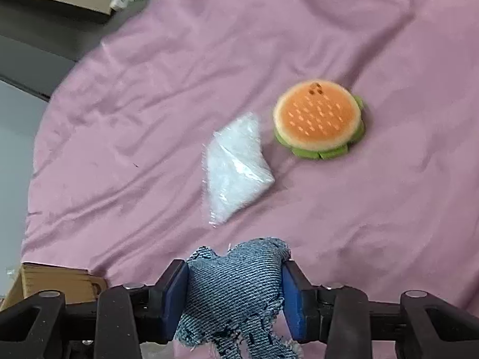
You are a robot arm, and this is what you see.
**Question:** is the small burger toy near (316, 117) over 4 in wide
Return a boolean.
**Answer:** false

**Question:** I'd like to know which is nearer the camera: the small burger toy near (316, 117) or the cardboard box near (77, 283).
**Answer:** the small burger toy

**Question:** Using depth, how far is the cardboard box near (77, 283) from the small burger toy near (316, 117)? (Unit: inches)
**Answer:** Roughly 11 in.

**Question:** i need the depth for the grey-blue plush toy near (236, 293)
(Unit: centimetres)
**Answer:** It's 13 cm away.

